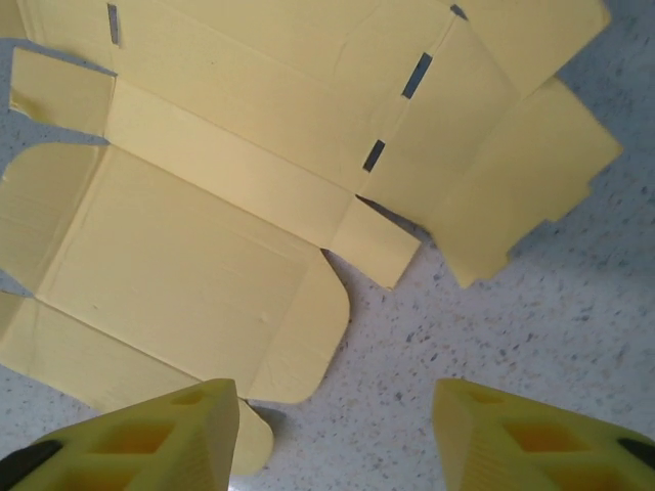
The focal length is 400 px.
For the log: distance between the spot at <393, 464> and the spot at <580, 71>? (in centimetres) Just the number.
24

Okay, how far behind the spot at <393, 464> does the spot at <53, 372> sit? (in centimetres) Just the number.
4

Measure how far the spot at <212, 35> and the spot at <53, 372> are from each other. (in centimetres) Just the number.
22

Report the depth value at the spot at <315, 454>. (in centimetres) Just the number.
22

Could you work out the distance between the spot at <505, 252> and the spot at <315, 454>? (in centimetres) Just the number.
15

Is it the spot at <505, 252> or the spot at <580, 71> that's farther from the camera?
spot at <580, 71>

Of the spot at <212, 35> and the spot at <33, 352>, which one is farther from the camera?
spot at <33, 352>

